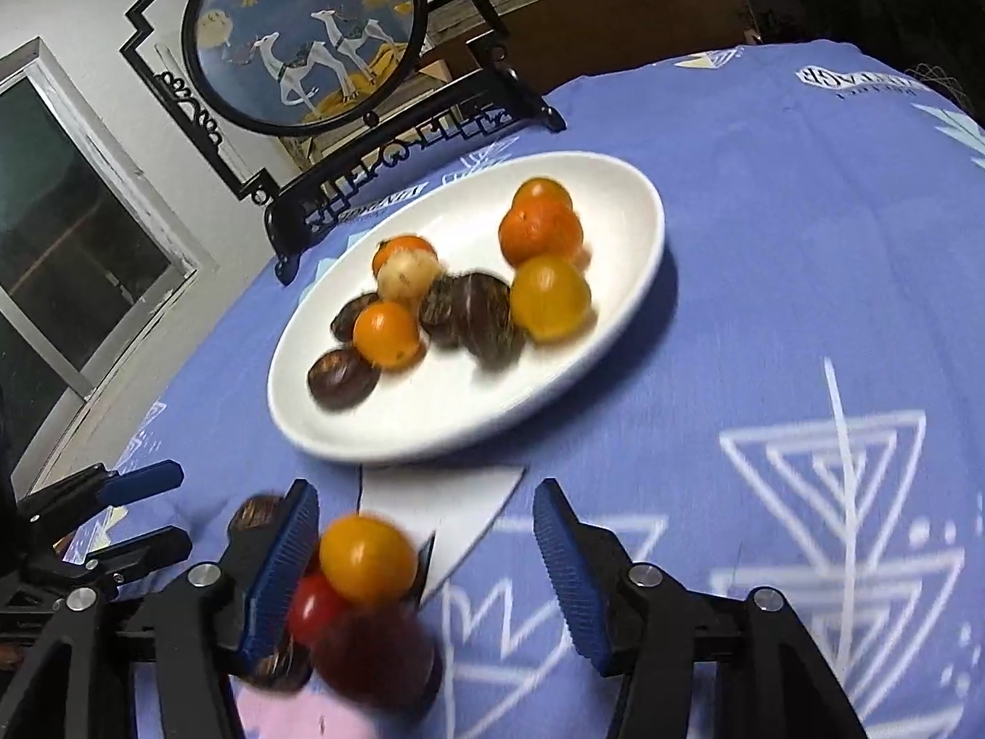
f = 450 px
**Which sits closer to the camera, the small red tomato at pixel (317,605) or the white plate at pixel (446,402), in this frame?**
Looks like the small red tomato.

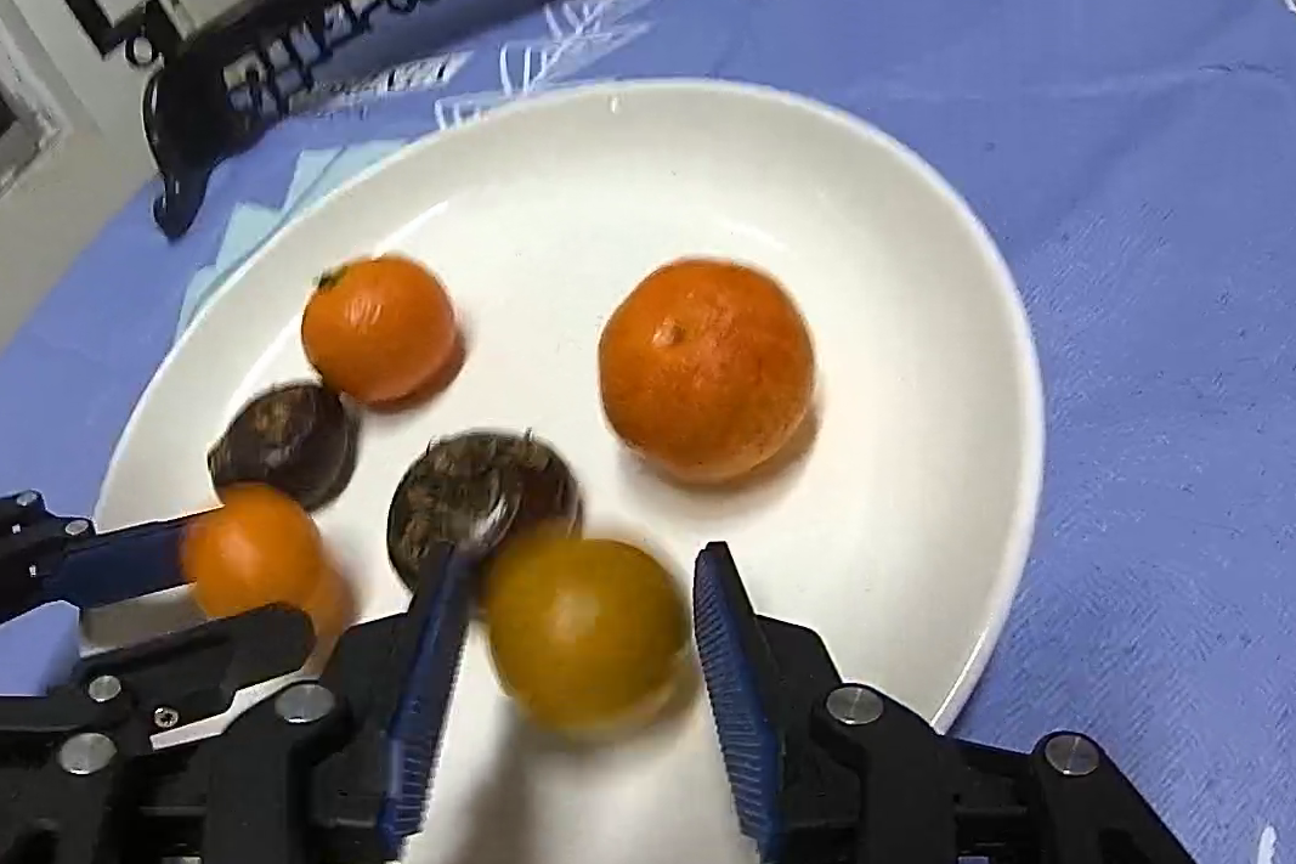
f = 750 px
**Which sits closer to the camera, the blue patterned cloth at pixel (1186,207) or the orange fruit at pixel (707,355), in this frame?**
Looks like the orange fruit.

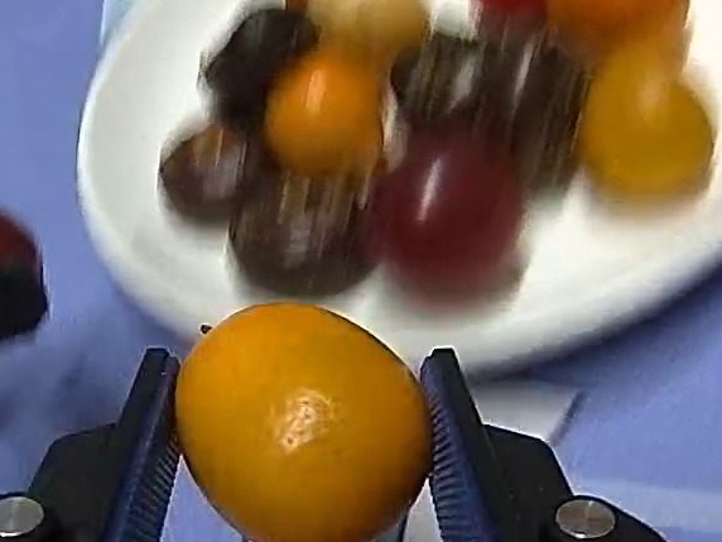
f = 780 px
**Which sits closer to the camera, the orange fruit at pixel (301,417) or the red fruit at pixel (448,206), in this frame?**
Looks like the orange fruit.

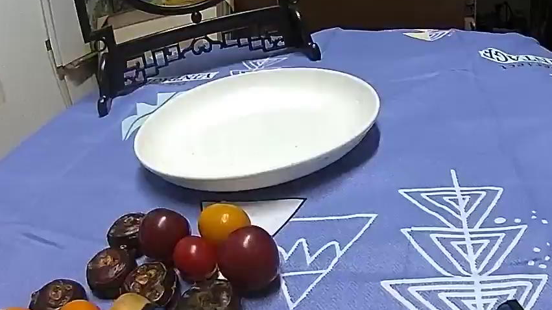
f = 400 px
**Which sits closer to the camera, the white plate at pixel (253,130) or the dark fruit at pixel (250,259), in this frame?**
Looks like the dark fruit.

